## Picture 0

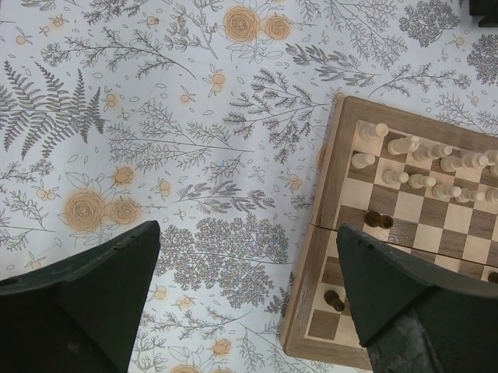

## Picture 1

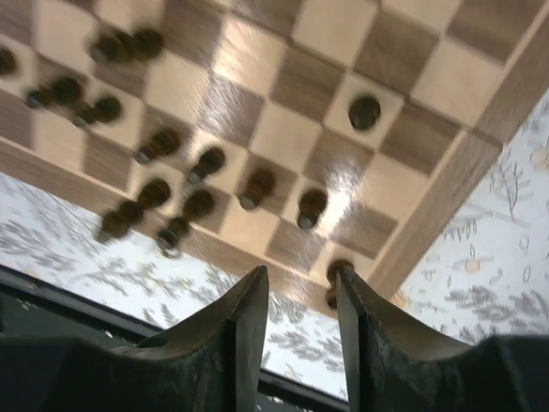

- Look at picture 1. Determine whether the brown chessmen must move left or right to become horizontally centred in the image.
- Right
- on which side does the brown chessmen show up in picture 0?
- Right
